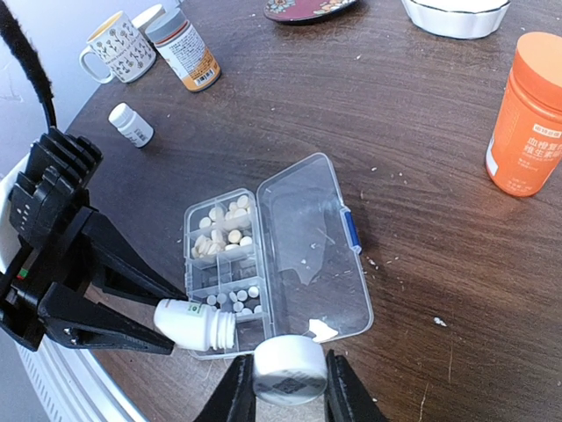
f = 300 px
Is it pixel (514, 252) or pixel (110, 390) that's closer to the camera?
pixel (514, 252)
distance from pixel (110, 390) to pixel (459, 302)? (Unit: millimeters)
305 millimeters
Give the 3D distance separating pixel (472, 116) and pixel (514, 252). (Unit: millimeters)
123 millimeters
Tell me which of pixel (490, 108) and pixel (459, 302) is more distant from the lens.
pixel (490, 108)
For pixel (68, 83) and pixel (472, 116), whose distance to the camera is larger?
pixel (68, 83)
For this image, determine the depth of pixel (454, 229). (Unit: millimeters)
184 millimeters
